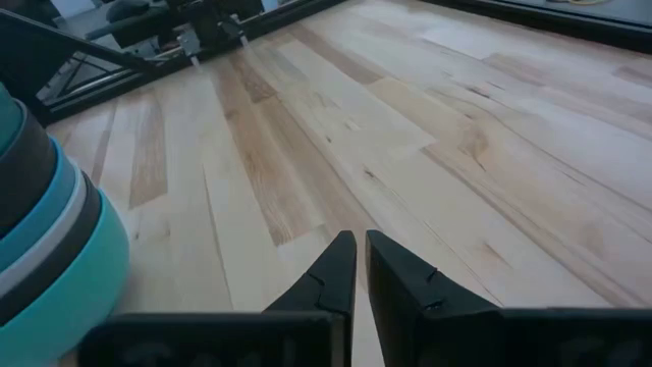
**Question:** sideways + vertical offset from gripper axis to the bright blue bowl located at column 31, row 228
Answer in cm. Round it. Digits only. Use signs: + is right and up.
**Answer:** (-17, -3)

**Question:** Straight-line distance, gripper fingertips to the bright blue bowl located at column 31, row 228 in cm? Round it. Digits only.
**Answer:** 19

